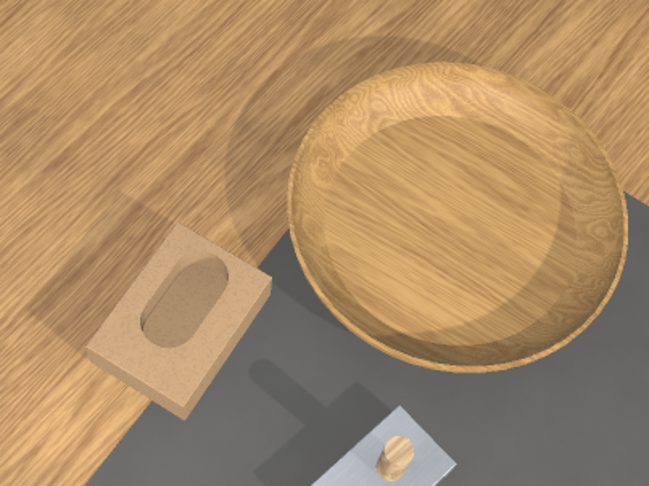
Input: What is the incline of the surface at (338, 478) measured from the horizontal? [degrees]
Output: about 0 deg
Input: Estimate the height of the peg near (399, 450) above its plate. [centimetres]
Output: about 4cm
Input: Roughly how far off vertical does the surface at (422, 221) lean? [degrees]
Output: about 90 deg
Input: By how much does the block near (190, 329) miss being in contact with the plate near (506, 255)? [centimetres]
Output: about 2cm
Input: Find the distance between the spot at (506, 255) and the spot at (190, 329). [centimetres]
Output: about 21cm
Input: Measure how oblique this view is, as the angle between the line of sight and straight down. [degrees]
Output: about 25 deg
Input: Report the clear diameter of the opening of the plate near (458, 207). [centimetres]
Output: about 21cm
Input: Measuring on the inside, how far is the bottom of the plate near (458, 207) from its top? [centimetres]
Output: about 3cm
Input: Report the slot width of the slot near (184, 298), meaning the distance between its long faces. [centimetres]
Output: about 3cm
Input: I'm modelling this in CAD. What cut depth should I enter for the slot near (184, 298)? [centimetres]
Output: about 2cm
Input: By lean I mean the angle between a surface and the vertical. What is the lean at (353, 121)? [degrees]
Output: about 50 deg
